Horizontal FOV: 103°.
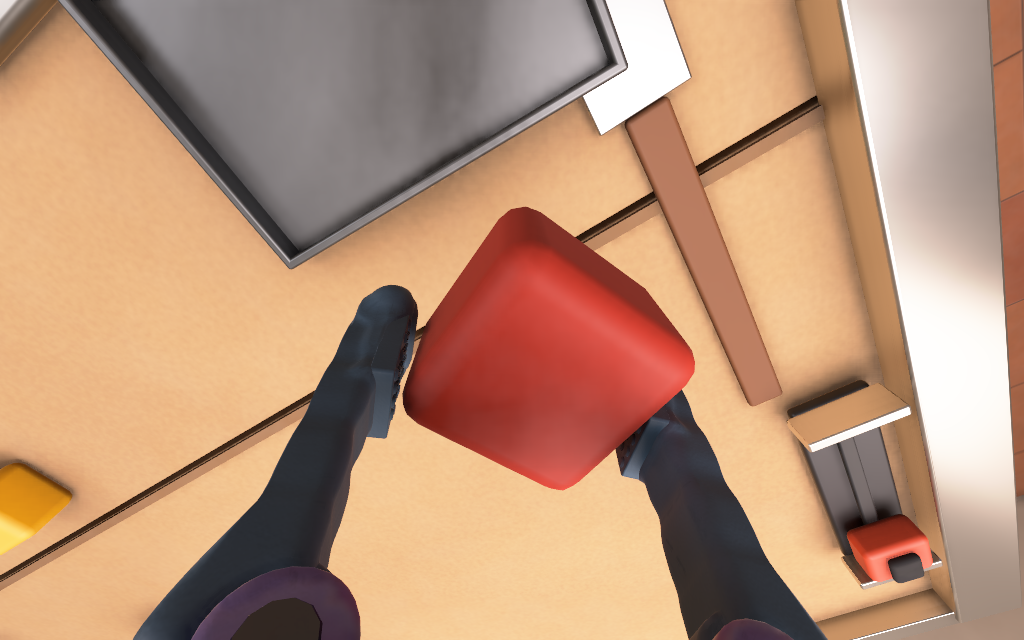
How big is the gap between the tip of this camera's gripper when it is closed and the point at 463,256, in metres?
0.15

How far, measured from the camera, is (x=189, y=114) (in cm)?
22.2

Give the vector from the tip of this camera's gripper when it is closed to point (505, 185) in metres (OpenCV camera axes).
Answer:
(-0.005, -0.092, 0.112)

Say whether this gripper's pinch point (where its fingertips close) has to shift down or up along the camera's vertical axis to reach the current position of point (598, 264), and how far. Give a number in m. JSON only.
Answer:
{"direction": "up", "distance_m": 0.024}

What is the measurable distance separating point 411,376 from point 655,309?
2.45 inches

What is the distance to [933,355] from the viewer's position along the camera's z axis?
27.4cm

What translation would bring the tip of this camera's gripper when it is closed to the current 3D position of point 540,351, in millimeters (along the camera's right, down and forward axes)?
(5, -4, -49)

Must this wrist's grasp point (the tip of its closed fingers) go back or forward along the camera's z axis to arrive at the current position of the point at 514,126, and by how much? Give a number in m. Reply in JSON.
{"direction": "forward", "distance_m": 0.072}

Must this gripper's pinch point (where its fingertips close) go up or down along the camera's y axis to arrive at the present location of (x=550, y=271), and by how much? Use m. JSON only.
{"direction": "up", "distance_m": 0.020}

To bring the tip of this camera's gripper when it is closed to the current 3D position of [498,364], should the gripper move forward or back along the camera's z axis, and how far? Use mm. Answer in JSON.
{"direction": "back", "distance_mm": 48}

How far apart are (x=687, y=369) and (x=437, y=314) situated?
2.57 inches

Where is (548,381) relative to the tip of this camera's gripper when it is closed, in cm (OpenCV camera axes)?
(0.7, 0.3, -4.5)

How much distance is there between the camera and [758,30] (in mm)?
213

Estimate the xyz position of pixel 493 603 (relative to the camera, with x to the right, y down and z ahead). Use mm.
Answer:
(-21, 318, 459)

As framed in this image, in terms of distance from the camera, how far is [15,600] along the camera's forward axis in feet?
1.45

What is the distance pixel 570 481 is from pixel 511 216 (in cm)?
7.0

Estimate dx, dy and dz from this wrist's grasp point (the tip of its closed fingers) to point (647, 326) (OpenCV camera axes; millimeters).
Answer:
(29, -9, -47)

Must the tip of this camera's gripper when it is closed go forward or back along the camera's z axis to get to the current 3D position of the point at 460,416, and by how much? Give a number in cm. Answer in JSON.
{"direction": "back", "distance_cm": 4.1}

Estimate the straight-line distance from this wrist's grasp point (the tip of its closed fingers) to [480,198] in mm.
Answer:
145

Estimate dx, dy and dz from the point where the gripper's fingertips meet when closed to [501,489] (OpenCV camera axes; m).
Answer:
(-0.010, 0.144, 0.237)
